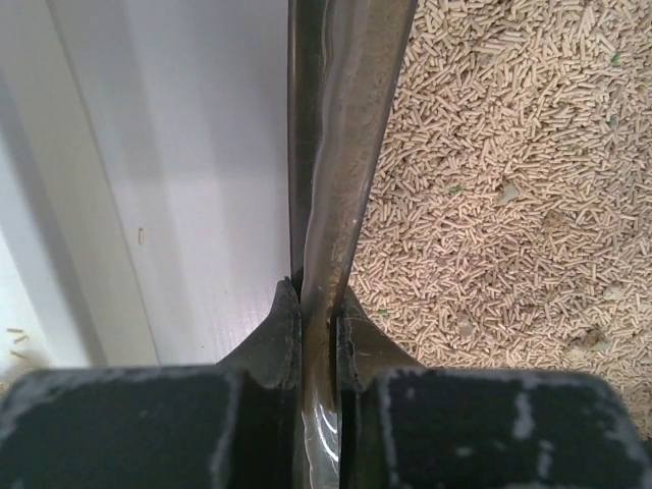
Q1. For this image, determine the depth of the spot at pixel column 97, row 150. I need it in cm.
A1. 16.0 cm.

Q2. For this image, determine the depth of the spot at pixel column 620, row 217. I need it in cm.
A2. 17.1 cm.

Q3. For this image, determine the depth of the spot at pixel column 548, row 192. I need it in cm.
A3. 16.6 cm.

